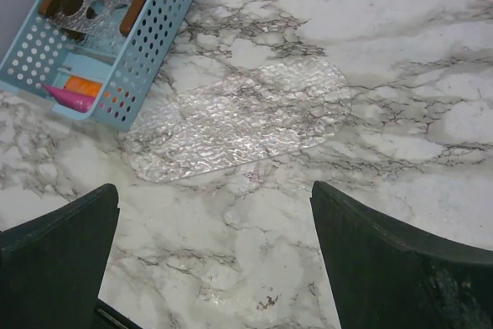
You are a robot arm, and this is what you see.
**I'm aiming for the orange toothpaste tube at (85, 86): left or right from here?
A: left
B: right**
A: left

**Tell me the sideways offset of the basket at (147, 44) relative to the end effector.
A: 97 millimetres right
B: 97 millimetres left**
B: 97 millimetres left

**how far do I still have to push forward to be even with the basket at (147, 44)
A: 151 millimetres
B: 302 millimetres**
B: 302 millimetres

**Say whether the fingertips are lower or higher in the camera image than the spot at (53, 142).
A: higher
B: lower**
B: lower

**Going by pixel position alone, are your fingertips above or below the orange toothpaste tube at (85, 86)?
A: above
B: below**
B: below

